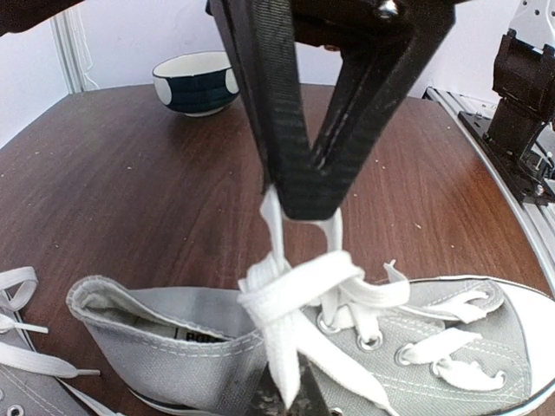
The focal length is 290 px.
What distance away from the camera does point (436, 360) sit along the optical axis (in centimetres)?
8.9

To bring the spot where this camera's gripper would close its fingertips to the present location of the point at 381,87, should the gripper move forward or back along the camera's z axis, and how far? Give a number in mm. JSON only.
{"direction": "back", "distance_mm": 23}

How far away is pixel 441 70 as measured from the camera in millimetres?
432

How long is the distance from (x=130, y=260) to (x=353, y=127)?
0.573 feet

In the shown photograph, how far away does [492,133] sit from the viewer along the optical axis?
0.294m

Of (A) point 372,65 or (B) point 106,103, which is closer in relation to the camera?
(A) point 372,65

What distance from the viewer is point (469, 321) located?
0.102m

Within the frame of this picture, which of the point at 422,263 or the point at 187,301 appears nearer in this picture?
the point at 187,301

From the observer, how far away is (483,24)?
1.160 feet

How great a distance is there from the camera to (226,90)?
30.3 centimetres

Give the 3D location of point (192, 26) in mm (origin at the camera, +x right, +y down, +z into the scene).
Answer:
(-166, -340, 427)

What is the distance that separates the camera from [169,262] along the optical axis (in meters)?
0.185

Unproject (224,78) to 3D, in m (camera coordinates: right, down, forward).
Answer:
(-0.066, -0.152, 0.290)

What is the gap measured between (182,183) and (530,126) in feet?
1.254

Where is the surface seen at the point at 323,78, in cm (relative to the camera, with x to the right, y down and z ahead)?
(6.3, -22.9, 44.3)

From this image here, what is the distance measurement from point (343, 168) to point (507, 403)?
0.120 metres

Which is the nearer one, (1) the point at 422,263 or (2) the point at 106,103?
(1) the point at 422,263

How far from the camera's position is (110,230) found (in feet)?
0.662

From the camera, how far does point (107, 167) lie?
0.854ft

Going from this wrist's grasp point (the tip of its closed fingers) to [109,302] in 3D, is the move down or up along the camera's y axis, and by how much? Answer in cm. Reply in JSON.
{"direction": "up", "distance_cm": 2.2}

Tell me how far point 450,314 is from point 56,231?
28.2cm

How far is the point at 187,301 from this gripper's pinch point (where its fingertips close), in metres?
0.055

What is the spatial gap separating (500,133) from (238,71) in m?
0.352

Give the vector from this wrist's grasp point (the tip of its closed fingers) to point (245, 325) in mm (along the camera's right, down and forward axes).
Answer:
(-17, -9, 18)

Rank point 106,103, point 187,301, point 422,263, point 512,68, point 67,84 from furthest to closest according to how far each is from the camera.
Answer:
point 67,84 > point 106,103 > point 512,68 > point 422,263 > point 187,301

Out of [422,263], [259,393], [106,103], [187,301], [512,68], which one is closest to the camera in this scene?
[259,393]

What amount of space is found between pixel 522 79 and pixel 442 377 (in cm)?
31.1
